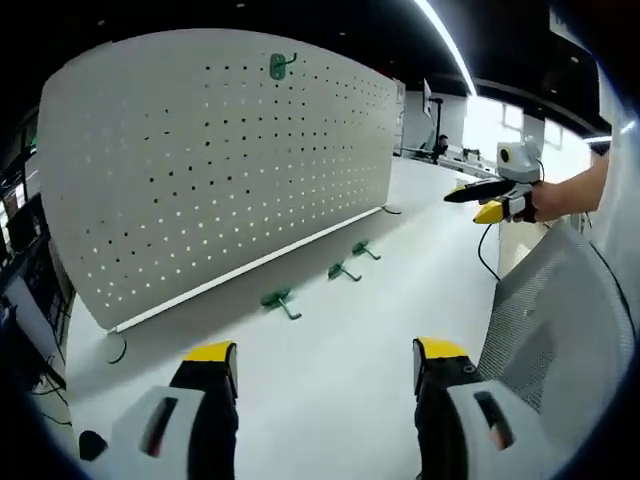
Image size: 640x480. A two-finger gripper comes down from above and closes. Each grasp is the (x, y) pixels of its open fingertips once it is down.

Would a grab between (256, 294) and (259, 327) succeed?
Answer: No

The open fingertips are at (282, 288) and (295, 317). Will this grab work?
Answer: Yes

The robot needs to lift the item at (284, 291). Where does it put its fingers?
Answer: [[272, 288], [289, 322]]

